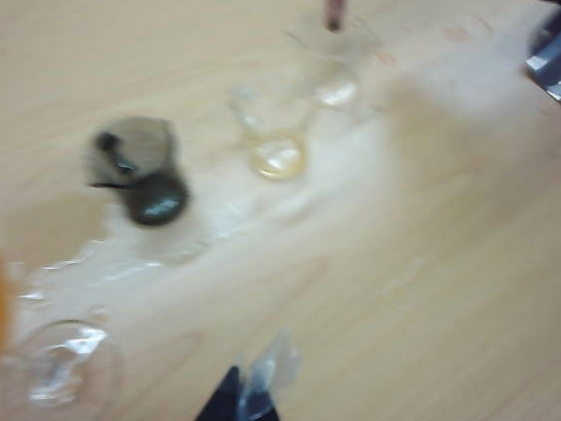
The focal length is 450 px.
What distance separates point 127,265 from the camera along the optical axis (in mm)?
328

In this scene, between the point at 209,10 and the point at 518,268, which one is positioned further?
the point at 209,10

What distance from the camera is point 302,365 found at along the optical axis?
0.29 metres

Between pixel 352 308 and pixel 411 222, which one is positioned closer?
pixel 352 308

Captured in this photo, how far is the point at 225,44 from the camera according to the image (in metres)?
0.44

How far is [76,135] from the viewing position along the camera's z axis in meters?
0.39

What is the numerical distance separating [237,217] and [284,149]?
74 mm

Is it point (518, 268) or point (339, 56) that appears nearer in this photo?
point (518, 268)

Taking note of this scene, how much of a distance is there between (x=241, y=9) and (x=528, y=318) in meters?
0.38

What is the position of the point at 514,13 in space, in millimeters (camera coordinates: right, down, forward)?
(239, -201, 456)

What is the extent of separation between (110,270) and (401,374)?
8.34 inches

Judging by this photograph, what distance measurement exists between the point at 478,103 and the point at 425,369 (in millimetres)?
239

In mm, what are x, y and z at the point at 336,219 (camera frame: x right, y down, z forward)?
(43, 7, 343)

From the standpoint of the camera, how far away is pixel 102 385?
288 mm

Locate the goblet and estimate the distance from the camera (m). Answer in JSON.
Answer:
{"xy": [50, 386], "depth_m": 0.286}

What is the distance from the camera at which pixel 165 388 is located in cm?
28.8

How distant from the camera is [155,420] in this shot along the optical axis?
0.28 meters

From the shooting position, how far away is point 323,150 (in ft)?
1.23
